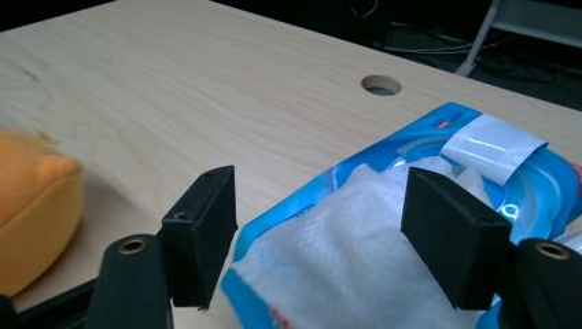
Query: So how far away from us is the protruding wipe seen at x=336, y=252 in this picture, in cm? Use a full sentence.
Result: The protruding wipe seen at x=336, y=252 is at a depth of 11.1 centimeters.
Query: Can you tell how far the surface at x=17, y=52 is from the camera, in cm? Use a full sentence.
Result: The distance from the camera to the surface at x=17, y=52 is 43.1 centimeters.
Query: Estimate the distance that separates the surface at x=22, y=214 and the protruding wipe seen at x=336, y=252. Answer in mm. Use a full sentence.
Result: The vector from the surface at x=22, y=214 to the protruding wipe seen at x=336, y=252 has a length of 170 millimeters.
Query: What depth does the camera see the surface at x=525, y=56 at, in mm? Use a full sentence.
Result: The distance between the lens and the surface at x=525, y=56 is 1879 millimeters.
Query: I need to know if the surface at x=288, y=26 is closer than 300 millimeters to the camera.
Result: no
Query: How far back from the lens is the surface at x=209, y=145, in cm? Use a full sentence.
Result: The z-distance from the camera to the surface at x=209, y=145 is 29.1 centimeters.
